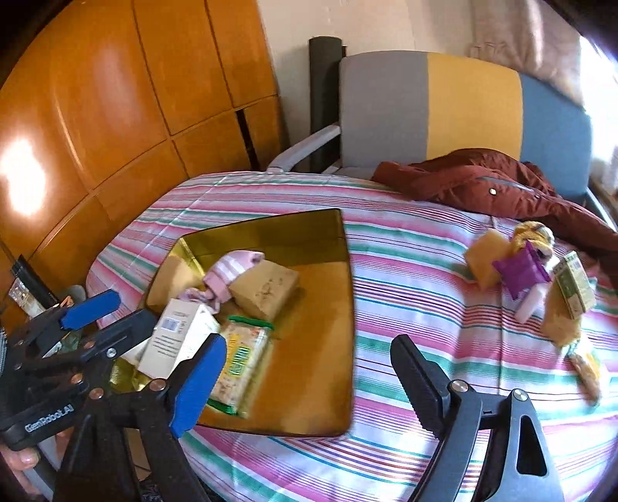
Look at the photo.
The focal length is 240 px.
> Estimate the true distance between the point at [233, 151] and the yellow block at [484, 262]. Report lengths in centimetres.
roughly 115.2 centimetres
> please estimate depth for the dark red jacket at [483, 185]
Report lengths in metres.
Somewhere near 0.294 metres.
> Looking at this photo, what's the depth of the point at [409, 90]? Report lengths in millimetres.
640 millimetres or so.
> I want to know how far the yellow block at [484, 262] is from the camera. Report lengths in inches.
About 9.2 inches.
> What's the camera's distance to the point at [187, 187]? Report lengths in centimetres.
Approximately 67.1 centimetres.
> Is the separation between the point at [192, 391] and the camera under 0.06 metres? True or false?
false
